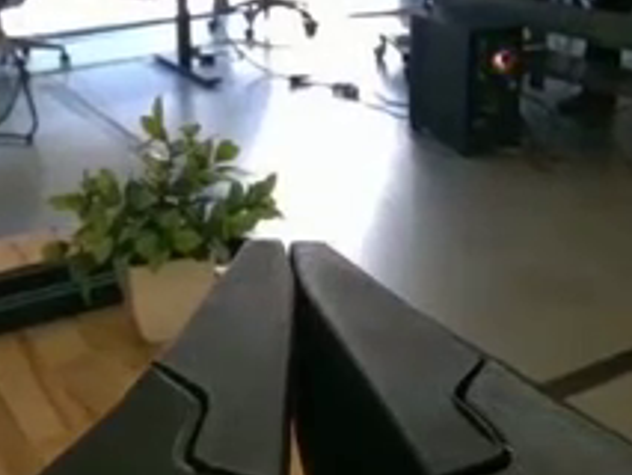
Measured from the camera, the point at (179, 357) is 8 cm away.
When the point at (221, 322) and the point at (446, 227) are compared by distance to the camera, the closer is the point at (221, 322).
The picture puts the point at (422, 138) at a depth of 398 cm.
Between the point at (179, 357) and the point at (422, 138), the distance is 395 cm.
Going straight from the point at (446, 227) to the point at (90, 138) covers 160 cm.
Between the point at (90, 138) and the point at (384, 203), the one that lies farther from the camera is the point at (90, 138).
